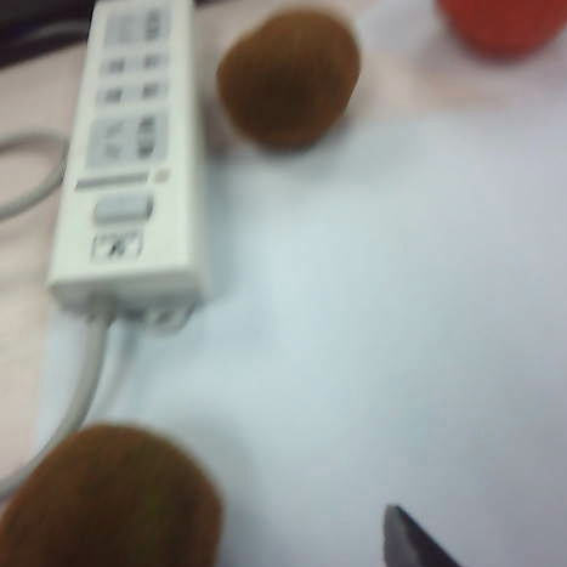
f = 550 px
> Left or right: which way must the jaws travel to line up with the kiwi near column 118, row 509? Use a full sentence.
Relative to the gripper, the kiwi near column 118, row 509 is on the left.
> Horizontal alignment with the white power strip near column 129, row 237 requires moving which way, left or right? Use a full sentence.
From the hand's current position, the white power strip near column 129, row 237 is to the left.
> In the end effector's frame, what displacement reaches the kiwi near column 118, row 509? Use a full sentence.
The hand-frame displacement from the fingertips to the kiwi near column 118, row 509 is 17 mm left, 31 mm down and 27 mm forward.
